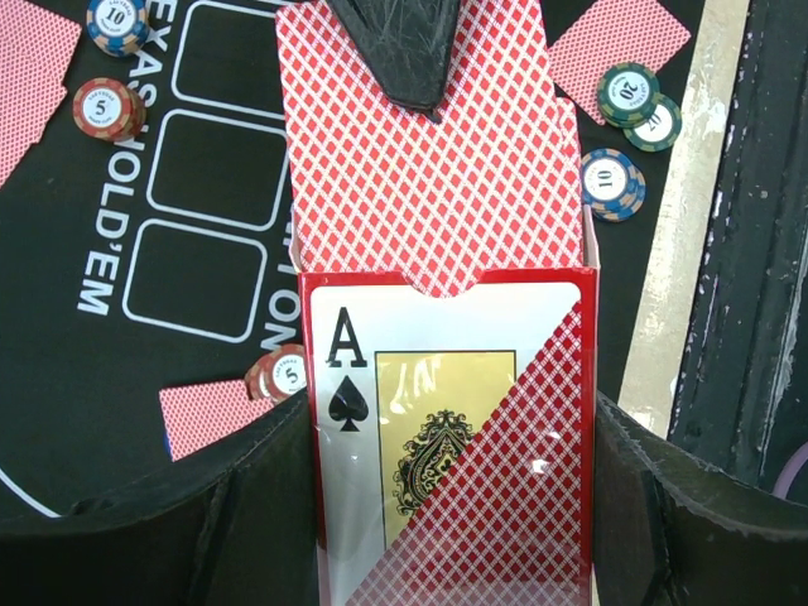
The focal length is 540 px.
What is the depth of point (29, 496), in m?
0.375
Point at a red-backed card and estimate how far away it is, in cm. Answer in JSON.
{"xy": [437, 202], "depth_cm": 11.8}
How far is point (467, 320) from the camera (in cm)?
11.6
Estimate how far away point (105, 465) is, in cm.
37.3
